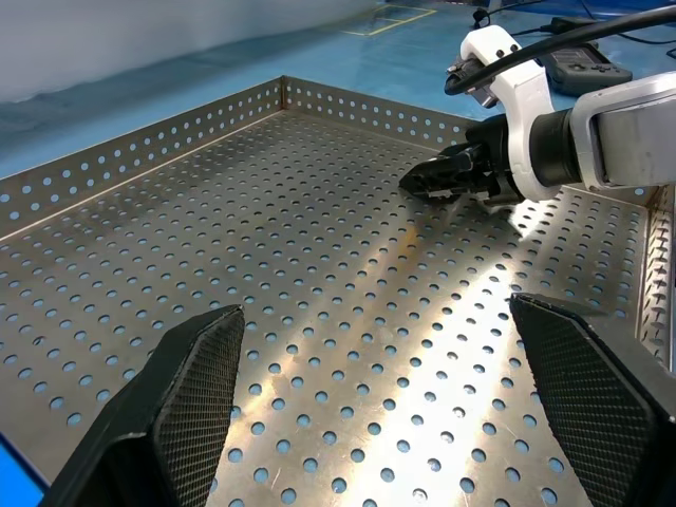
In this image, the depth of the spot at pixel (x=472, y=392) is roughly 8.6 inches.
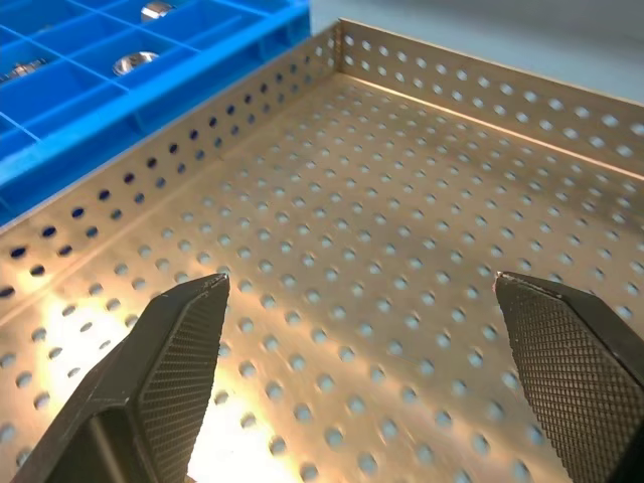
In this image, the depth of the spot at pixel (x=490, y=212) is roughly 9.7 inches.
